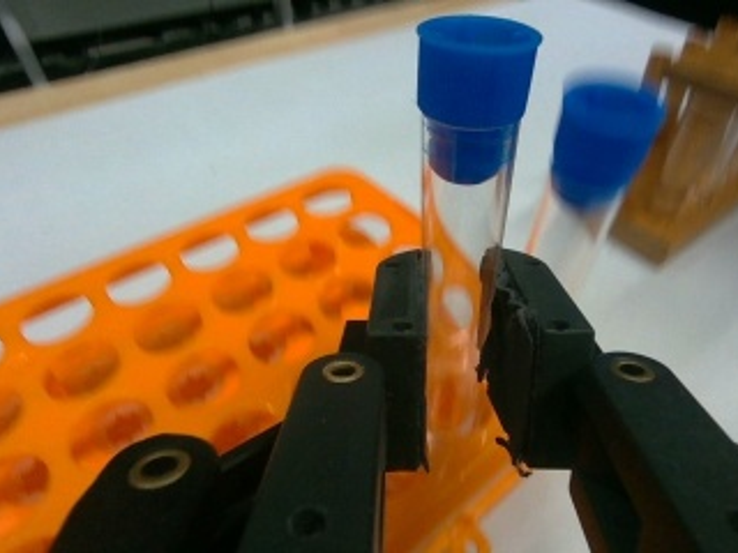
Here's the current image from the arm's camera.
[request] Length of the blue cap seen at [612, 116]? Tell me briefly.
[reply] About 21 mm.
